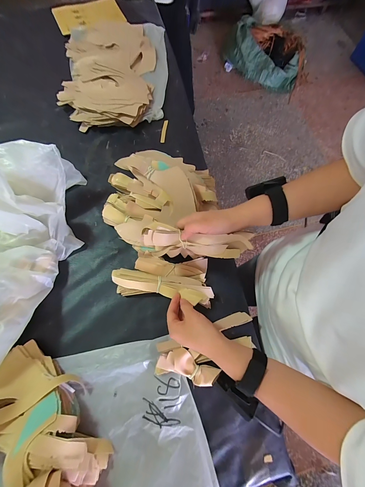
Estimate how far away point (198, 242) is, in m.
0.360
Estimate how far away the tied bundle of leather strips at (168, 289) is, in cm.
43.9
